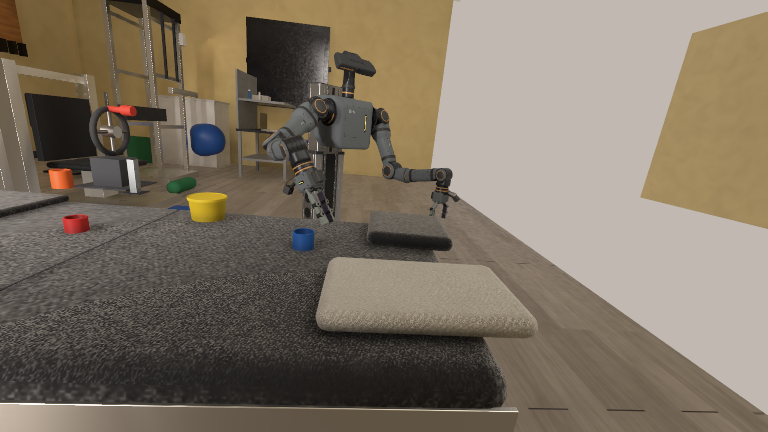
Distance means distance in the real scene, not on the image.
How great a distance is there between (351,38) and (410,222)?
22.414ft

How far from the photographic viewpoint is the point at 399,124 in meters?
7.26

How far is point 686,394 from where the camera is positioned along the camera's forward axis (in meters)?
1.50

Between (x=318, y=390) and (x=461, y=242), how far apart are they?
3042 mm

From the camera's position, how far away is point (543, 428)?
1243 millimetres

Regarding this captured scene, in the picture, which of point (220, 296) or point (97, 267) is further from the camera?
point (97, 267)

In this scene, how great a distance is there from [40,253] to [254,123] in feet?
20.23

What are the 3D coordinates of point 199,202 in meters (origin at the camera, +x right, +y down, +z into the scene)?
(-0.611, -0.045, 1.033)

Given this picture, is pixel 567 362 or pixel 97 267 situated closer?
pixel 97 267

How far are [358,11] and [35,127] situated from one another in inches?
227.83

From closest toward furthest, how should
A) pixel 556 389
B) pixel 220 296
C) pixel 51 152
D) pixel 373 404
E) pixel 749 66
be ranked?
pixel 373 404, pixel 220 296, pixel 556 389, pixel 51 152, pixel 749 66

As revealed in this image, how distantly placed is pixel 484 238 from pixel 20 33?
8.06 m

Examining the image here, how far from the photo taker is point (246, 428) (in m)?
0.47

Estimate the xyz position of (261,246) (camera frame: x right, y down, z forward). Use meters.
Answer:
(-0.358, 0.089, 0.911)

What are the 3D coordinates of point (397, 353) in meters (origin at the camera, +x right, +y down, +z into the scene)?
(0.023, 0.232, 0.526)

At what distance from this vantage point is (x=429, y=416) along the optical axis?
1.592 feet

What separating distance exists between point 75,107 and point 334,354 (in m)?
4.23

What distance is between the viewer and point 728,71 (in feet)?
21.72

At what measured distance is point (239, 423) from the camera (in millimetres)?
464

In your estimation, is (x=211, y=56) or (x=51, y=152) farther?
(x=211, y=56)

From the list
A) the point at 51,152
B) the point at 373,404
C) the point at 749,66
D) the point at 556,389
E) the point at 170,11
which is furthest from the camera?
the point at 749,66

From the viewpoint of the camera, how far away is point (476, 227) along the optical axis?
4.00 metres

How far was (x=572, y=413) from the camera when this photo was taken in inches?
52.23
